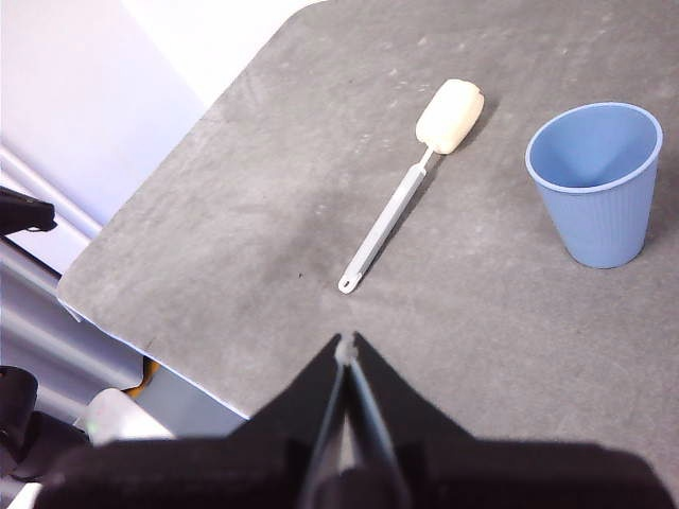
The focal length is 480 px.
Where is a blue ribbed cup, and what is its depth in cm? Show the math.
Location: (592, 156)
Opposite edges: (574, 257), (601, 103)
Apparent span = √((601 − 574)² + (257 − 103)²) = 156 px
Actual span ≈ 11.5 cm
Distance from the camera = focal length × actual span / apparent span = 480 × 11.5 / 156 = 35.4 cm
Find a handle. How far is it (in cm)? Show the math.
Location: (364, 257)
Opposite edges: (343, 291), (422, 162)
Apparent span = √((422 − 343)² + (291 − 162)²) = 151 px
Actual span ≈ 16.4 cm
Distance from the camera = focal length × actual span / apparent span = 480 × 16.4 / 151 = 52.1 cm
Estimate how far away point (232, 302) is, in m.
0.553
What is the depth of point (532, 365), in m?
0.356
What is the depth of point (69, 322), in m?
1.439
